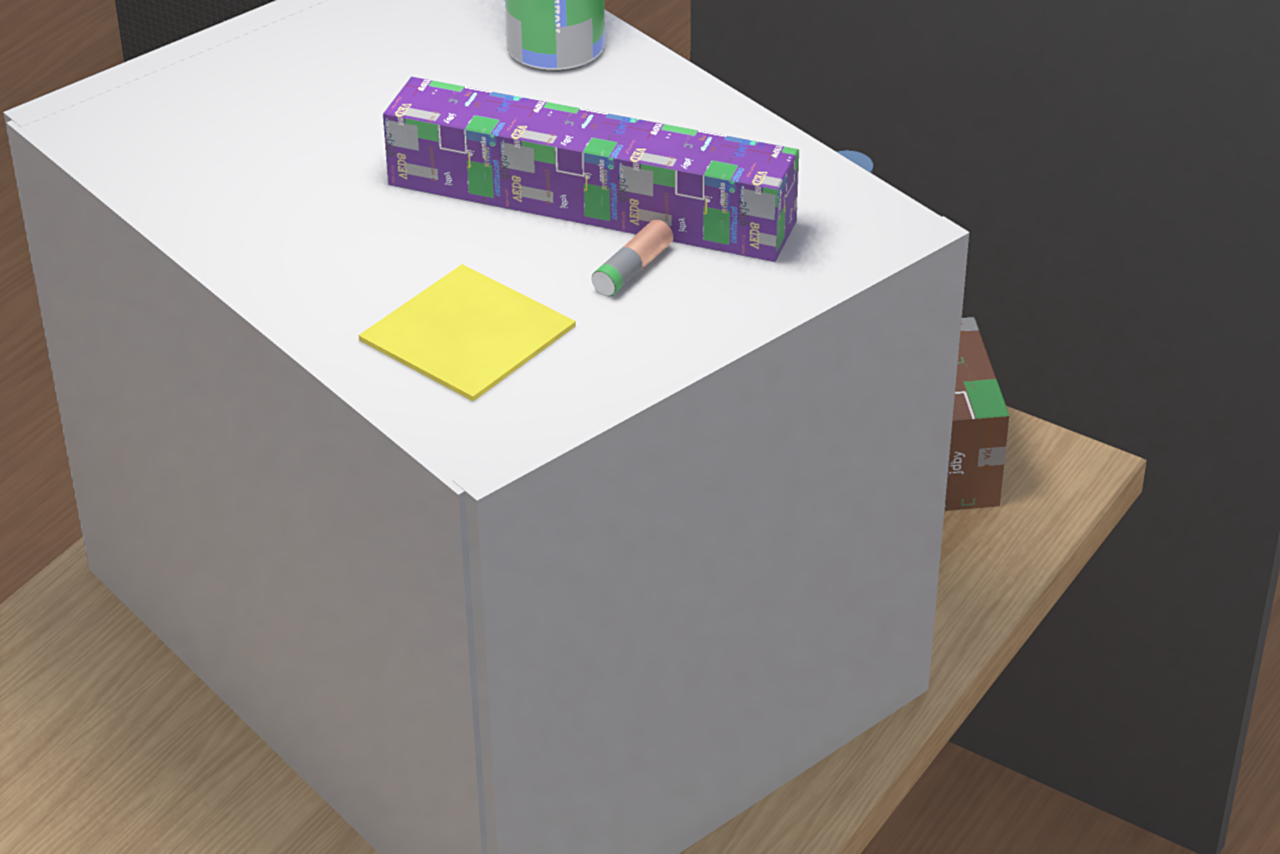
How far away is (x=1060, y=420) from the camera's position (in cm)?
208.8

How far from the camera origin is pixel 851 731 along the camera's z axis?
4.866 ft

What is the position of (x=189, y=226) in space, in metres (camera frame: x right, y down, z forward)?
(-0.222, -0.099, 1.323)

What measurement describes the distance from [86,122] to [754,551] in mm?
413

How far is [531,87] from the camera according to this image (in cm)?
141.8

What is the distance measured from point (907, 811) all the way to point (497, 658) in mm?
1139

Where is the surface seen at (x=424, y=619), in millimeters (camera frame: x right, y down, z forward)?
(-100, 90, 1252)

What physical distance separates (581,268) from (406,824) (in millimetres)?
307

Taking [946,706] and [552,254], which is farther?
[946,706]

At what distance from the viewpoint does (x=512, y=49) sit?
56.31 inches

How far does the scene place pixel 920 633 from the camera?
4.855ft

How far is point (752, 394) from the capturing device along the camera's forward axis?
1.26 metres

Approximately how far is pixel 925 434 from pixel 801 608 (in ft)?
0.36

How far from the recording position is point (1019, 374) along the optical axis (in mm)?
2085

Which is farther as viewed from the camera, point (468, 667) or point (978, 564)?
point (978, 564)

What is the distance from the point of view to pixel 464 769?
129.1 cm

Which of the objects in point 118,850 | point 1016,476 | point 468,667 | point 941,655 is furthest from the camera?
point 1016,476
